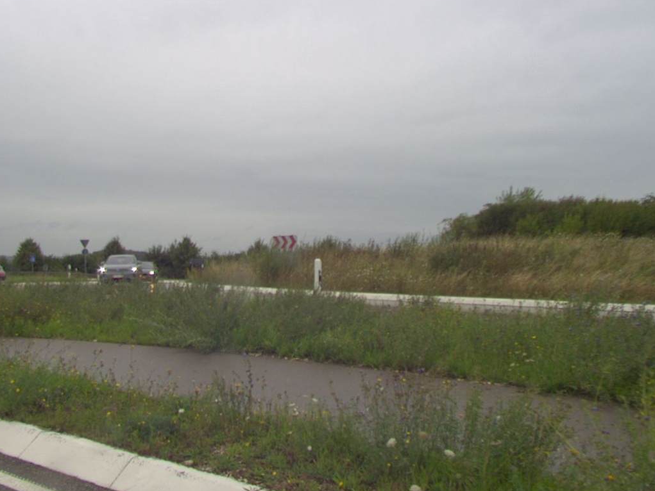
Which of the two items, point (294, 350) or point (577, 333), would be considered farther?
point (294, 350)

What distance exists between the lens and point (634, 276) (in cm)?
2163

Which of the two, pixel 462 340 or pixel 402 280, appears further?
pixel 402 280

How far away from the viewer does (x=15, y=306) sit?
35.8 feet

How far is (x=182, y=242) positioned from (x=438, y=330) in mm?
71544

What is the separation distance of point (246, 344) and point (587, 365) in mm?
4138

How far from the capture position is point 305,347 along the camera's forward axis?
8277 mm

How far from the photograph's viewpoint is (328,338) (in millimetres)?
8337

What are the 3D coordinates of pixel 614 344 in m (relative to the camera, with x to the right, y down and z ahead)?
(2.76, 0.95, 6.77)

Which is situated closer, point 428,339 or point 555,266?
point 428,339

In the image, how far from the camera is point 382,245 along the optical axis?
27908 millimetres

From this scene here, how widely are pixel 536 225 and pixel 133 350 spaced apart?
28.9m

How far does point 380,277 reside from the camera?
22874 millimetres

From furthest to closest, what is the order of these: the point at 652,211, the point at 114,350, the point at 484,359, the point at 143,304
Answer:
the point at 652,211, the point at 143,304, the point at 114,350, the point at 484,359

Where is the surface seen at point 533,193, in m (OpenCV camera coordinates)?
(13.50, -3.38, 45.41)

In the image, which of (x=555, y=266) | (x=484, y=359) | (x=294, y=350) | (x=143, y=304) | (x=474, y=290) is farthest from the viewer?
(x=555, y=266)

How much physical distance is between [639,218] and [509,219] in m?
6.08

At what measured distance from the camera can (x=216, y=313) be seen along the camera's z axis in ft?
29.5

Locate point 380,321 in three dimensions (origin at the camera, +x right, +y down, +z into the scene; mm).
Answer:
(686, 1008, 8933)

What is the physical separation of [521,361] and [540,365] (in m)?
0.35

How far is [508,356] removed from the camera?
7.50 metres

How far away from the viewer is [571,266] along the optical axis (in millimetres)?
22651

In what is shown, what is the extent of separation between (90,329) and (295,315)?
368cm
